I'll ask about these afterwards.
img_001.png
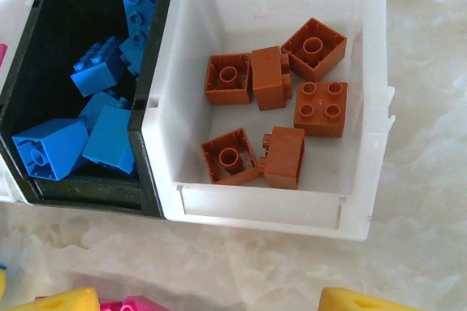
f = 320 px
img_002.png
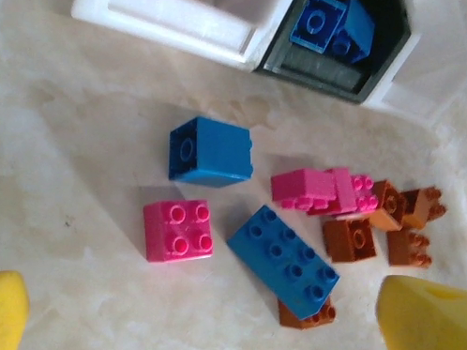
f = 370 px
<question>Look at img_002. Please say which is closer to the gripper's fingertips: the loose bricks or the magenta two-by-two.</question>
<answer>the magenta two-by-two</answer>
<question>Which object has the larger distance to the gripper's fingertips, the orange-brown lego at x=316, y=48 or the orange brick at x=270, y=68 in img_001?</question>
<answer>the orange-brown lego</answer>
